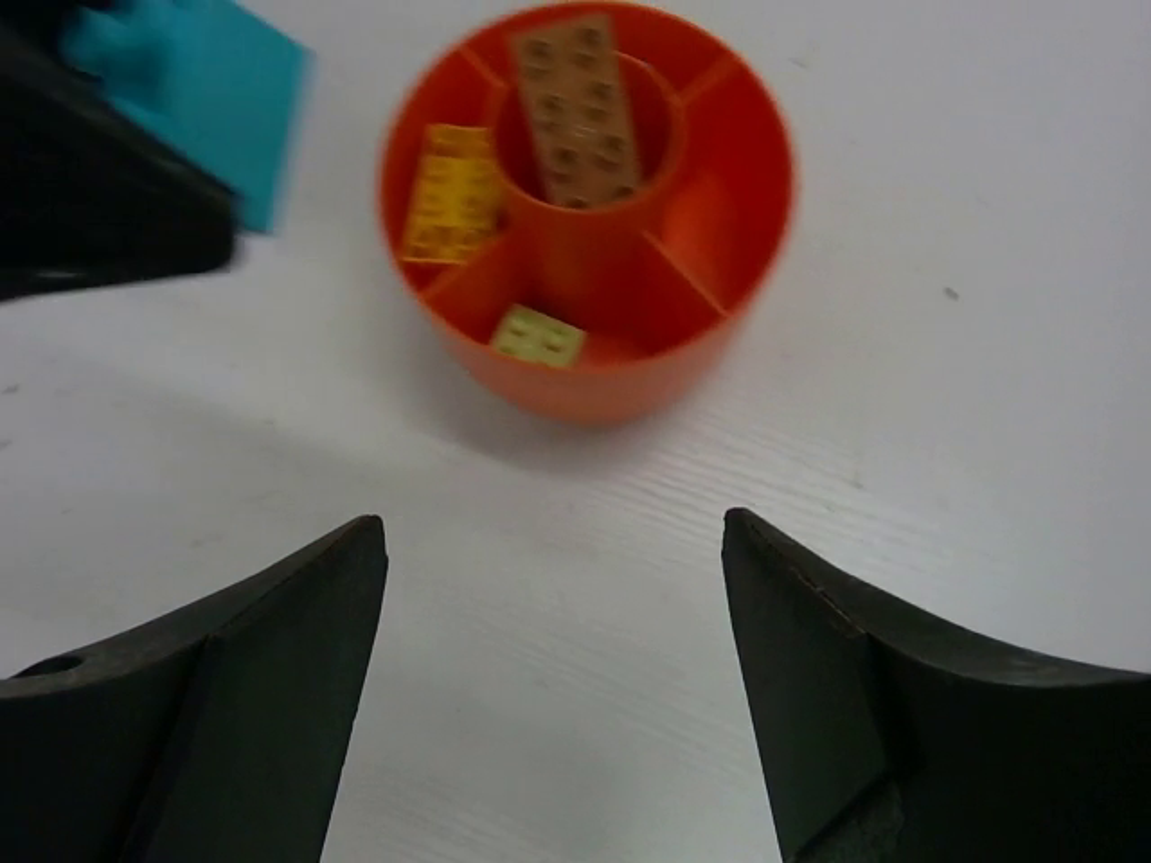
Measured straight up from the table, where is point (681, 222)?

It's 0.024 m up.

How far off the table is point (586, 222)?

Its height is 0.113 m.

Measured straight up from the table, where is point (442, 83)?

It's 0.089 m up.

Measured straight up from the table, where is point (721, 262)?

Its height is 0.024 m.

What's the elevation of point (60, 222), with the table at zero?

It's 0.233 m up.

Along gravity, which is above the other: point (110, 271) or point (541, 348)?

Point (110, 271) is higher.

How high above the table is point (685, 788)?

It's 0.000 m up.

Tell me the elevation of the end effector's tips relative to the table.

I'd estimate 0.165 m.

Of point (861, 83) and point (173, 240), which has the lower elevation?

It's point (861, 83).

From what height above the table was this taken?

It's 0.314 m up.

